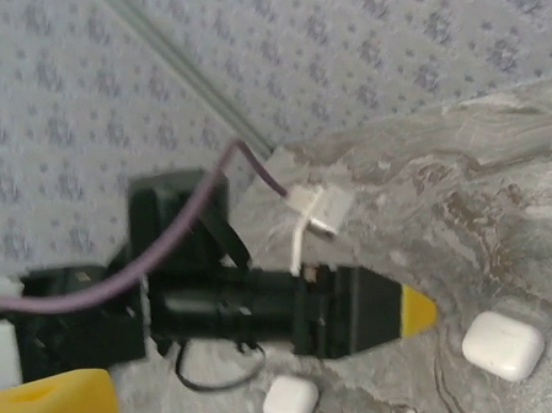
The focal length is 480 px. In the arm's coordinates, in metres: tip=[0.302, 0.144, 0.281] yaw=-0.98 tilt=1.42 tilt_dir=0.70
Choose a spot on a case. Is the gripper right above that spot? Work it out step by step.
Case: at (503, 346)
Going straight down, the gripper lands: below the picture
Error right in the picture ≈ -0.029 m
Error up in the picture ≈ 0.171 m
Picture right, in the arm's axes = (cos(yaw), sin(yaw)) = (cos(-0.98), sin(-0.98)) = (0.557, -0.830)
Picture up, in the arm's axes = (-sin(yaw), cos(yaw)) = (0.830, 0.557)
Move = error right * picture right + error up * picture up = -0.029 * (0.557, -0.830) + 0.171 * (0.830, 0.557) = (0.126, 0.119) m
Goal = tip + move = (0.302, 0.144) + (0.126, 0.119) = (0.428, 0.263) m
Distance to move = sqrt(0.126^2 + 0.119^2) = 0.173 m
Lined up (within 0.02 m)? 0.173 >= 0.02, so no
